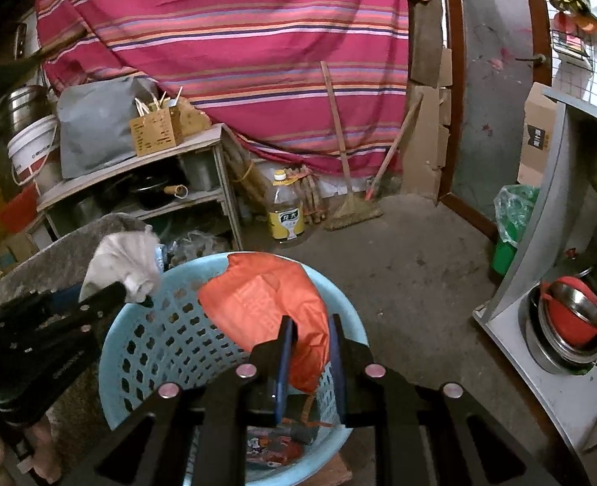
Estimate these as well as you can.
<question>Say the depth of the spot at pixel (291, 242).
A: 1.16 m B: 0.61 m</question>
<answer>A</answer>
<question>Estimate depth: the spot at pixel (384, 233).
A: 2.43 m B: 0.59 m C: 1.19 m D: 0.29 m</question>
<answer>C</answer>
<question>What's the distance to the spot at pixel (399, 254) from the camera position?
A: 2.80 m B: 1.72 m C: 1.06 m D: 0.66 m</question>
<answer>C</answer>
